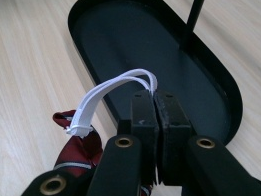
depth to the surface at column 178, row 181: 80 mm.
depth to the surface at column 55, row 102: 276 mm.
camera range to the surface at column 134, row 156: 65 mm.
